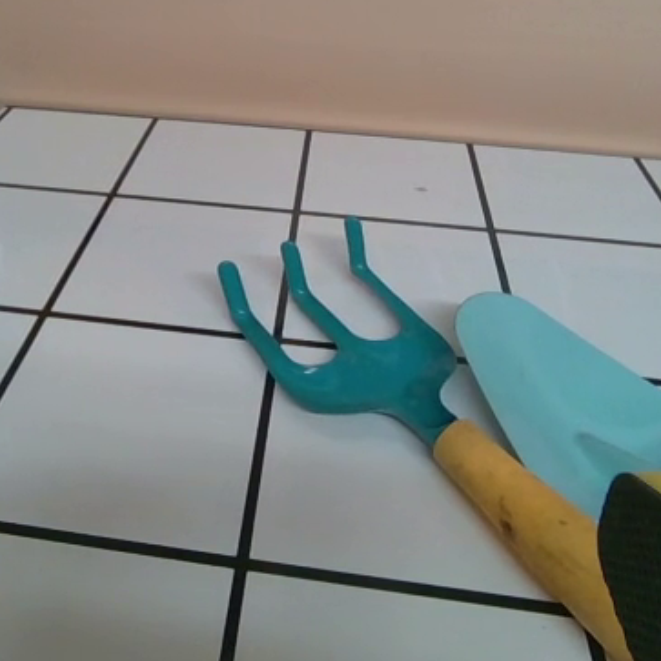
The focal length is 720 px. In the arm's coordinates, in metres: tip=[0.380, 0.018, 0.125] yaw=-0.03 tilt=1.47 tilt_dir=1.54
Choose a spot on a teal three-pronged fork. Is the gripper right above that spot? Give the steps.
Teal three-pronged fork: at (346, 348)
Where the gripper would land: below the picture
Gap right in the picture ≈ 0.040 m
Gap up in the picture ≈ 0.156 m
Picture right, in the arm's axes = (cos(yaw), sin(yaw)) = (cos(-0.03), sin(-0.03)) = (1.000, -0.030)
Picture up, in the arm's axes = (-sin(yaw), cos(yaw)) = (0.030, 1.000)
Move = gap right * picture right + gap up * picture up = 0.040 * (1.000, -0.030) + 0.156 * (0.030, 1.000) = (0.045, 0.155) m
Goal = tip + move = (0.380, 0.018) + (0.045, 0.155) = (0.425, 0.173) m
Length of the move = sqrt(0.045^2 + 0.155^2) = 0.161 m
Lined up (within 0.02 m)? 0.161 >= 0.02, so no
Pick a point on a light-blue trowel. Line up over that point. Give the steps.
Light-blue trowel: at (574, 394)
Where the gripper would land: below the picture
Gap right in the picture ≈ 0.118 m
Gap up in the picture ≈ 0.128 m
Picture right, in the arm's axes = (cos(yaw), sin(yaw)) = (cos(-0.03), sin(-0.03)) = (1.000, -0.030)
Picture up, in the arm's axes = (-sin(yaw), cos(yaw)) = (0.030, 1.000)
Move = gap right * picture right + gap up * picture up = 0.118 * (1.000, -0.030) + 0.128 * (0.030, 1.000) = (0.122, 0.124) m
Goal = tip + move = (0.380, 0.018) + (0.122, 0.124) = (0.502, 0.142) m
Length of the move = sqrt(0.122^2 + 0.124^2) = 0.174 m
Lined up before moving (within 0.02 m)? 0.174 >= 0.02, so no
